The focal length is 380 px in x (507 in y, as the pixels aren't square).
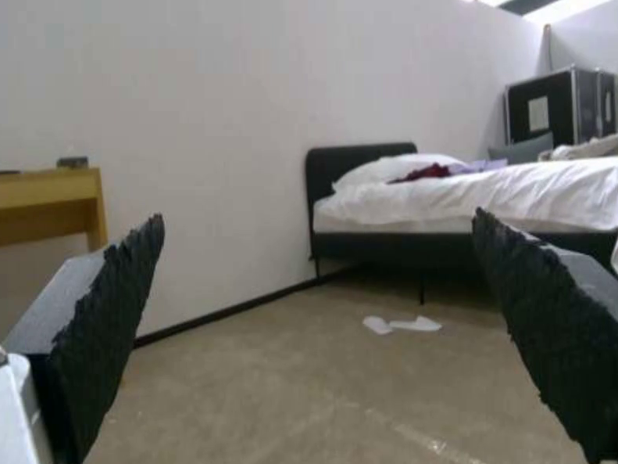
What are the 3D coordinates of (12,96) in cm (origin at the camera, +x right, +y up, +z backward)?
(-149.0, 51.1, -182.3)

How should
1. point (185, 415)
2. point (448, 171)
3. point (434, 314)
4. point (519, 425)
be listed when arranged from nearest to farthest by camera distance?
1. point (519, 425)
2. point (185, 415)
3. point (434, 314)
4. point (448, 171)

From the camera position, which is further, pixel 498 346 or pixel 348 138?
pixel 348 138

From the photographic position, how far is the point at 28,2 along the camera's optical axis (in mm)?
1875

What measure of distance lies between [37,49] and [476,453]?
7.732 ft

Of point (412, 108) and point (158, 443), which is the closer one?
point (158, 443)

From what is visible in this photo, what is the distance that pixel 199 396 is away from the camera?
5.076 feet

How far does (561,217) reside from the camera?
1.675 meters

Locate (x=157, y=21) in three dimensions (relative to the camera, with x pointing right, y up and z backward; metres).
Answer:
(-0.937, 0.975, -2.289)

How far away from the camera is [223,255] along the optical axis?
99.39 inches

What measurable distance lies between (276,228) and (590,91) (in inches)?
169.10

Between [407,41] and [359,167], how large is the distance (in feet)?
4.541

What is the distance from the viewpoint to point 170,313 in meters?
2.285

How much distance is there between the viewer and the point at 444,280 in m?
2.640

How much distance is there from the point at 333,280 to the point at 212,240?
106.3cm

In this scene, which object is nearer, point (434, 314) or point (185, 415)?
point (185, 415)

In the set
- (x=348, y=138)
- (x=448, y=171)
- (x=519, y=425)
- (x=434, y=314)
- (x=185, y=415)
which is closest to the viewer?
(x=519, y=425)

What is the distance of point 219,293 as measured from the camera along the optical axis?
2.495m

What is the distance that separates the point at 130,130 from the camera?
2175 mm

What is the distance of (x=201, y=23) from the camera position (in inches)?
97.23

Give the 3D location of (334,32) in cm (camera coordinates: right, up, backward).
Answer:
(21.4, 126.5, -321.7)

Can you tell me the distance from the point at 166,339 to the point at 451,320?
1616mm

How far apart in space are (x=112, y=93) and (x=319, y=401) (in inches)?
68.16
